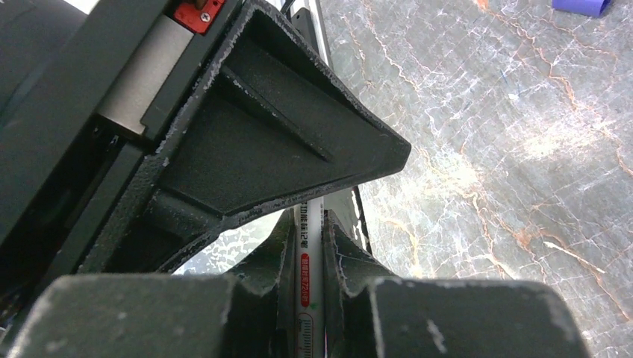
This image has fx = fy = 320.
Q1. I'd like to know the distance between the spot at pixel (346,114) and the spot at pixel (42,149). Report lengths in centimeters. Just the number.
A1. 8.7

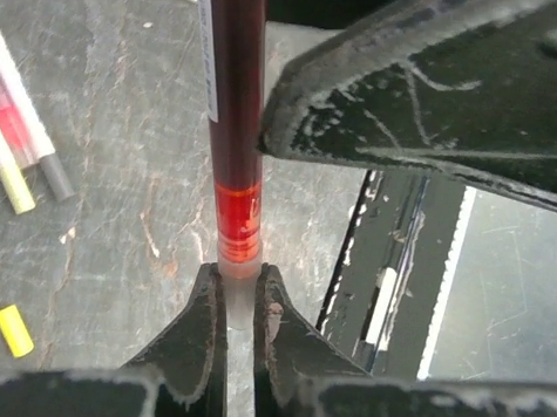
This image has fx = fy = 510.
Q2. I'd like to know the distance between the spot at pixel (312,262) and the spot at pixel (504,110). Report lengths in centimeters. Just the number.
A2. 36.1

